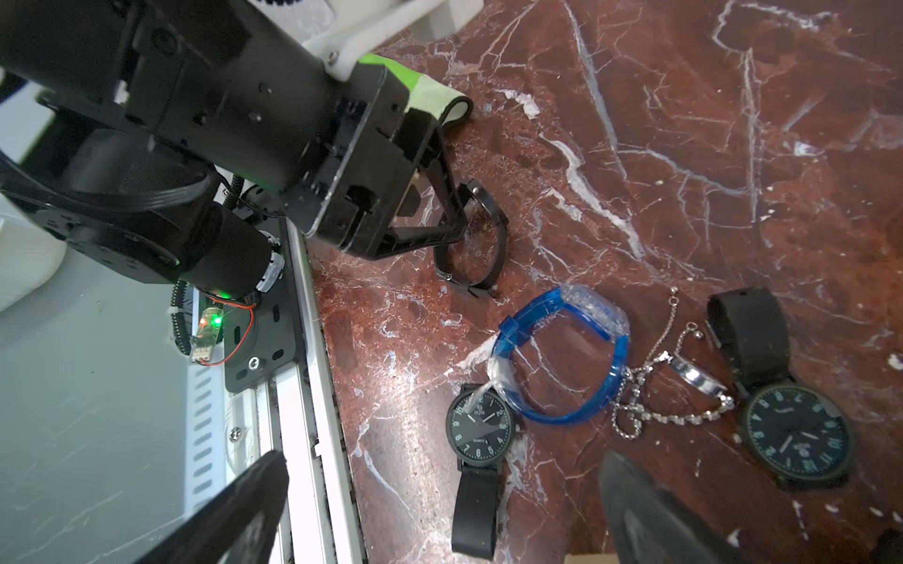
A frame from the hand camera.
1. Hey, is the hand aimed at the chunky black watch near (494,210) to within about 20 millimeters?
No.
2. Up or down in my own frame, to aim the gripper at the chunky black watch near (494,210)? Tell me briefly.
The gripper should go up.
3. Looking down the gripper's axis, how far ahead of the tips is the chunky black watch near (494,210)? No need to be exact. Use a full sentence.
The along-axis distance from the fingertips to the chunky black watch near (494,210) works out to 157 millimeters.
